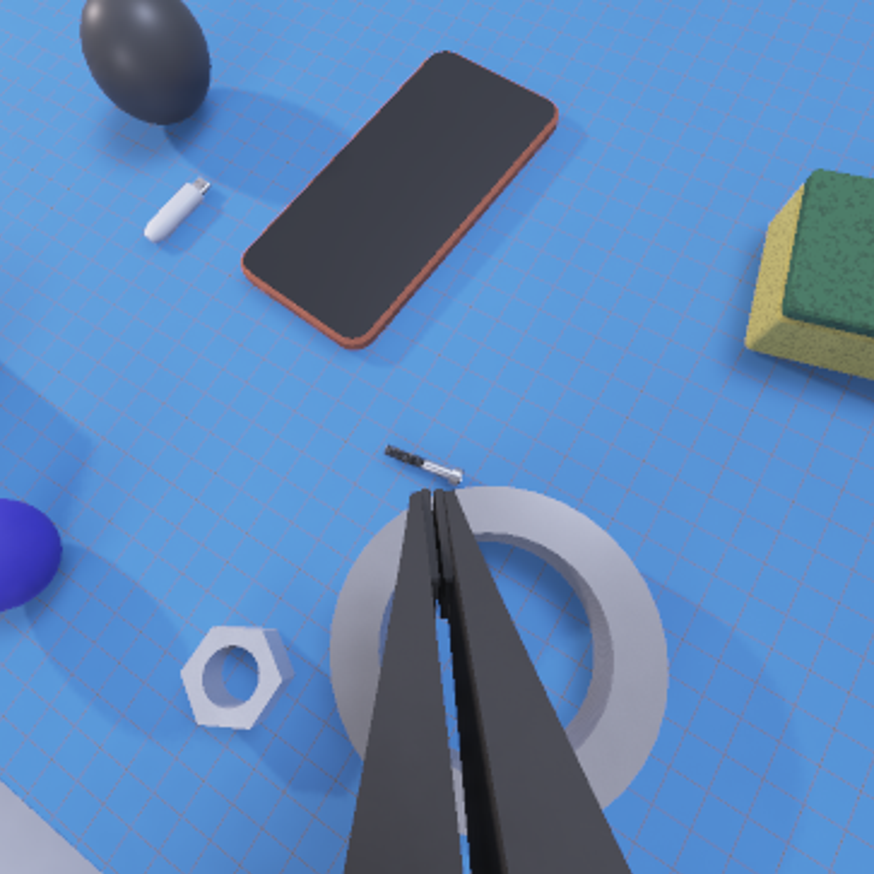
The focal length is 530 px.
Which is nearer to the fingers' tips: the plug or the nut?
nut
How far does the hand have to reach forward to get level with point 123,408 (cm)? Leave out the unit.
10.5
If I wanted my jaws lined up with the roll of tape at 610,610, how far would I slide sideways (cm)? Leave out the unit. Count right as positive.
6.1
How far would the fingers have to move in a straight line to touch the bolt (cm)? Leave out the unit.
8.2
